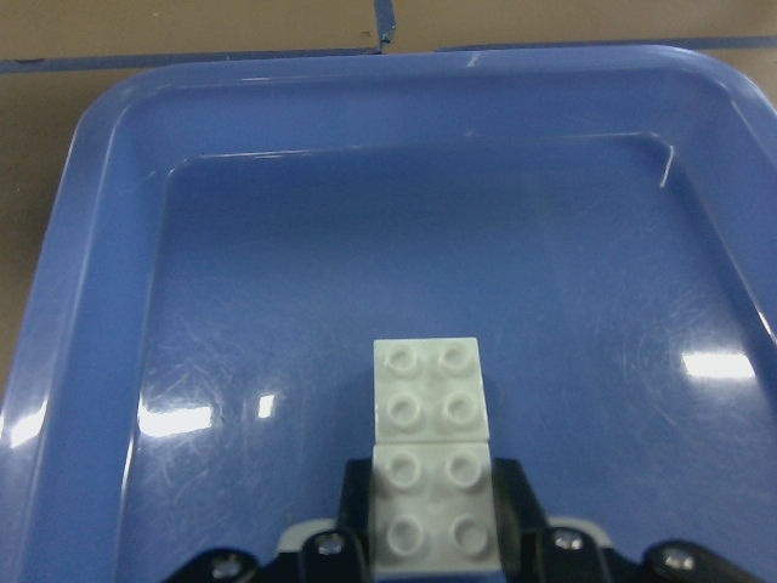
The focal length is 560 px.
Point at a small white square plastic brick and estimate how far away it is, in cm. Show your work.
Location: (430, 400)
Endpoints: (376, 391), (482, 389)
Size in pixels = sqrt((482 - 376)^2 + (391 - 389)^2) = 106 px
Real size ≈ 3.1 cm
Depth = focal length * real size / size in pixels = 560 * 3.1 / 106 = 16.4 cm
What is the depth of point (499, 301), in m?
0.20
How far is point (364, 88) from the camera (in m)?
0.23
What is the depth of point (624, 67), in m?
0.23
